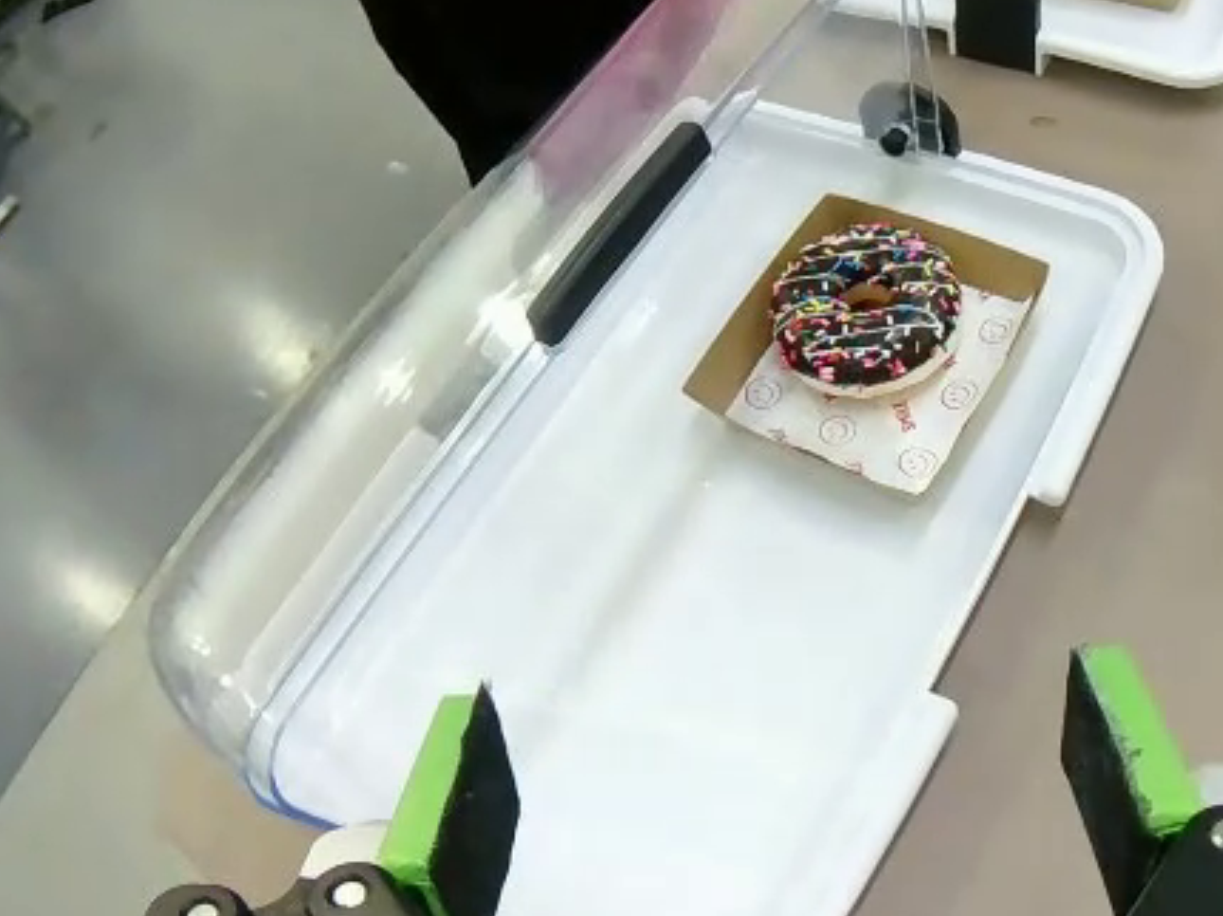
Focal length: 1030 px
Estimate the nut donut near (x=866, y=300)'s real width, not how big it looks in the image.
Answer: 90 millimetres
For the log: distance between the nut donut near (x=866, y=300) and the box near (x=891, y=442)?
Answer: 70 millimetres
